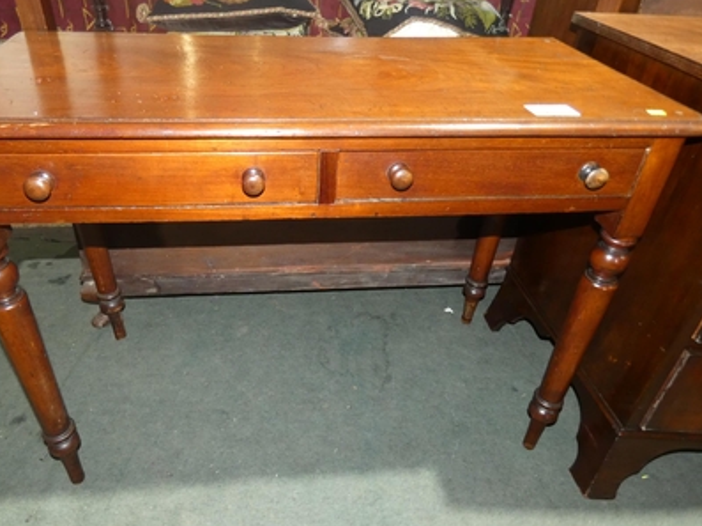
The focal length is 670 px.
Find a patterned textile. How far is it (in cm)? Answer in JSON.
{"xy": [418, 9], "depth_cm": 147.8}
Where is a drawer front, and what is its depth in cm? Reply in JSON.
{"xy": [142, 181], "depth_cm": 85.3}
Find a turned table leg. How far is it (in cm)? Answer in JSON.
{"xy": [29, 356], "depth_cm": 98.6}
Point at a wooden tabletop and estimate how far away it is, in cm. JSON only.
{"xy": [287, 89], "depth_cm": 91.7}
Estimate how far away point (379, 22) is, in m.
1.479
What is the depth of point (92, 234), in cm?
135.2
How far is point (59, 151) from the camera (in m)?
0.822
